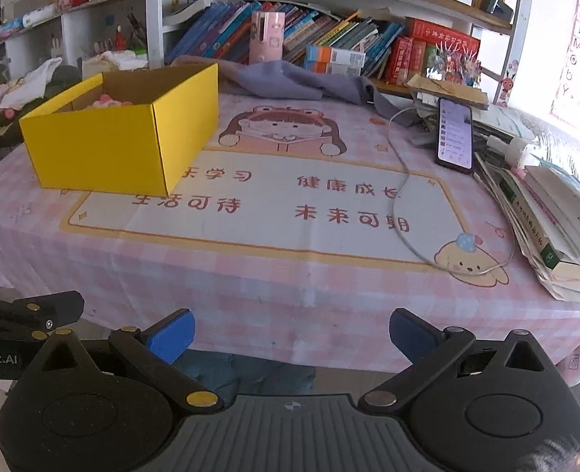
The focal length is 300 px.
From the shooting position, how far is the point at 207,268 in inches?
10.55

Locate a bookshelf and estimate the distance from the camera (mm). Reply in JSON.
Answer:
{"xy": [321, 38], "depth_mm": 651}

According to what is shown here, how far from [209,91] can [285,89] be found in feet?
0.823

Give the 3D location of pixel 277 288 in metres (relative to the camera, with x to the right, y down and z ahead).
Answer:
(-0.012, 0.046, 0.266)

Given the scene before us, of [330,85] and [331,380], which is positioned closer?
[330,85]

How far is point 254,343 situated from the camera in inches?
12.48

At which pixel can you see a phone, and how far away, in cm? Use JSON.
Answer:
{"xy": [455, 133], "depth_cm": 47.1}

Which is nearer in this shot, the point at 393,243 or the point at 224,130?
the point at 393,243

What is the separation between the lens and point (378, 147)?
1.588 feet

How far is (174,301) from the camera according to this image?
11.53 inches

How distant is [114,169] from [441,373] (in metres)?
0.366

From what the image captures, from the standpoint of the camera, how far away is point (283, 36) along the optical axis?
2.178 ft

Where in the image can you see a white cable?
(393, 212)

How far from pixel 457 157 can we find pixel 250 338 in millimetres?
441

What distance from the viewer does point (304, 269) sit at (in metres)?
0.277

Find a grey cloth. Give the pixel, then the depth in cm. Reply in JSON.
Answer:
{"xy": [301, 78], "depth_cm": 61.6}

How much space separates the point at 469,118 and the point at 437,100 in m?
0.075

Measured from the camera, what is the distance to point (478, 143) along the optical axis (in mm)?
467

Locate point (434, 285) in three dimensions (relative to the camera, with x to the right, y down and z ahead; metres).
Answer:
(0.143, 0.048, 0.274)

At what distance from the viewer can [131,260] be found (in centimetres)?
26.9

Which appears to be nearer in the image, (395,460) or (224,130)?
(395,460)
